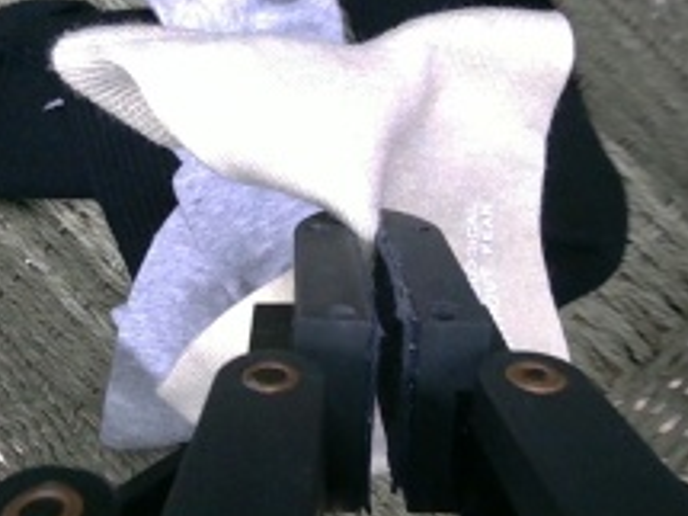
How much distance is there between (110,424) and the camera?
235 mm

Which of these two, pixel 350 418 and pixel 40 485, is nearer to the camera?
pixel 40 485

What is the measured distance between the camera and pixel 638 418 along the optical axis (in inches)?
9.30

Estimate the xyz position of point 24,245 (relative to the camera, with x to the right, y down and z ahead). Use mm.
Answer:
(-122, -5, 257)

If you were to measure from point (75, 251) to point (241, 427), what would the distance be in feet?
0.705

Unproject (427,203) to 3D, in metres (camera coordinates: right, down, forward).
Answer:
(0.016, -0.010, 0.133)

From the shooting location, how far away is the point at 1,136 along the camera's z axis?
0.796 ft

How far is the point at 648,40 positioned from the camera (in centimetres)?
25.8

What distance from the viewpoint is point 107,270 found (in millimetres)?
258

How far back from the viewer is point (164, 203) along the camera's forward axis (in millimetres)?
247

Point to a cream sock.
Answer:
(376,113)

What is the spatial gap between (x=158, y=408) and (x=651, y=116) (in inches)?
8.04

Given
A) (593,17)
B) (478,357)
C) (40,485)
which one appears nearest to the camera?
(40,485)

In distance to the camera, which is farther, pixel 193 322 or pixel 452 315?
pixel 193 322

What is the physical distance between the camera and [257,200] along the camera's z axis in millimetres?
226

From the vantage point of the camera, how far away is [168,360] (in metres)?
0.234

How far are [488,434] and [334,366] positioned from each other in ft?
0.061

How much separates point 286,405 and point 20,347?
0.737 feet
